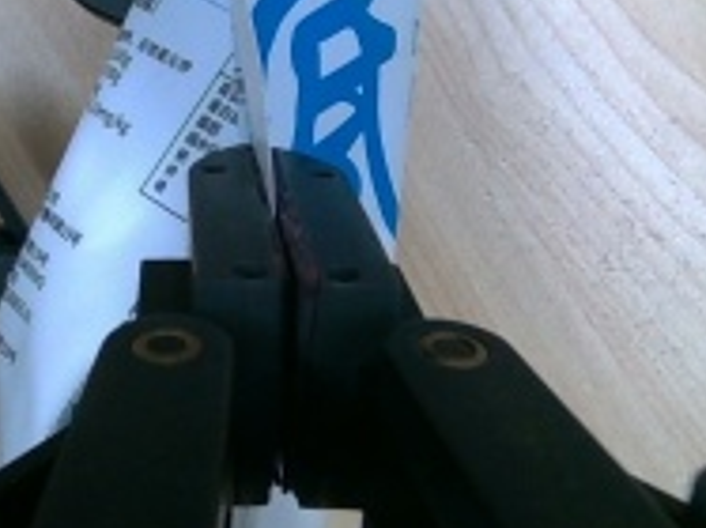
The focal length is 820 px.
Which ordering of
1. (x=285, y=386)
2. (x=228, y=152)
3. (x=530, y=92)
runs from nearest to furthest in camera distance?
(x=285, y=386), (x=228, y=152), (x=530, y=92)

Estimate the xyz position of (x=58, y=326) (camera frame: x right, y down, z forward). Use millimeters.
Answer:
(-47, 10, 128)

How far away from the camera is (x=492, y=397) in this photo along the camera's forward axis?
71mm

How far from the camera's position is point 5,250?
5.31 inches

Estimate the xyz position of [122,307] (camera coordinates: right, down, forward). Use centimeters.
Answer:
(-3.6, 0.7, 12.7)

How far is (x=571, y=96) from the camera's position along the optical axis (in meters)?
0.257

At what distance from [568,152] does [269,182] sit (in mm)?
176

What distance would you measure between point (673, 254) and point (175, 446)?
0.235 m

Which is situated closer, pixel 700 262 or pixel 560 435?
pixel 560 435

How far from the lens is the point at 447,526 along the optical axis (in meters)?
0.066

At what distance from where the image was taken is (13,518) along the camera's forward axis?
0.196 ft

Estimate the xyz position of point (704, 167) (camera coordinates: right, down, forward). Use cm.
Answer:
(10.2, -3.0, 26.6)

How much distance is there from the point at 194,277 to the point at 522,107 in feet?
0.639

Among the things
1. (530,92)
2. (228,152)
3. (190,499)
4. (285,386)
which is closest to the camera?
(190,499)

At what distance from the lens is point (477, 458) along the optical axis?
0.064 metres

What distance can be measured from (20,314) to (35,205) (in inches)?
4.68

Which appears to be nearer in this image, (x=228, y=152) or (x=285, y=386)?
(x=285, y=386)

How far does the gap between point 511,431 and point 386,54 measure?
72 millimetres

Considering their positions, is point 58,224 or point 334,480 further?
point 58,224

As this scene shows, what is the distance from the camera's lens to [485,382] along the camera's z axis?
7.3 centimetres

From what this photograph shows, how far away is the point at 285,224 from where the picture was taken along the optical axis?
0.091m

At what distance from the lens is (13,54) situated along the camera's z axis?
0.231 meters

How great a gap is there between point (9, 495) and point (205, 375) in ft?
0.059
